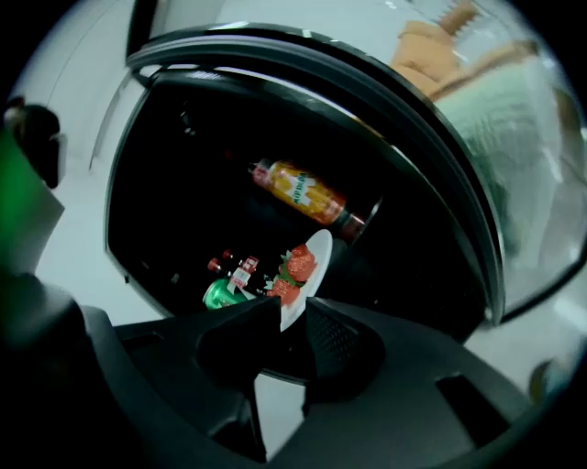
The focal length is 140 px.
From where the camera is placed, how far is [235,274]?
26.4 centimetres

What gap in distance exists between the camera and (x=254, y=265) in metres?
0.33

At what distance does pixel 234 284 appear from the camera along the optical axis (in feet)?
0.75

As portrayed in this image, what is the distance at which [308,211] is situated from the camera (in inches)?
7.36

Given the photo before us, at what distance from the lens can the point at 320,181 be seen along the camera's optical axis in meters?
0.17

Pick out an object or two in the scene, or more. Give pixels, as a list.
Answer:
- plate (317, 251)

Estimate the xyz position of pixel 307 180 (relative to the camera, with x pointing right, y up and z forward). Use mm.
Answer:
(17, 66, 171)

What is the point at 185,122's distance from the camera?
146 millimetres

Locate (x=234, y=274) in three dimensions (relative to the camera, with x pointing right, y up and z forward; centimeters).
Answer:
(-12.2, -8.6, 26.4)

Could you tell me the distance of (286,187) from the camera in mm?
176

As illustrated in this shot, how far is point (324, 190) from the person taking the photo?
17.3 cm

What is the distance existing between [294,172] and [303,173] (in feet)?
0.04

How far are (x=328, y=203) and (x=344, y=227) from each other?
0.04m

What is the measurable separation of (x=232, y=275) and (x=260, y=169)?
0.21 m
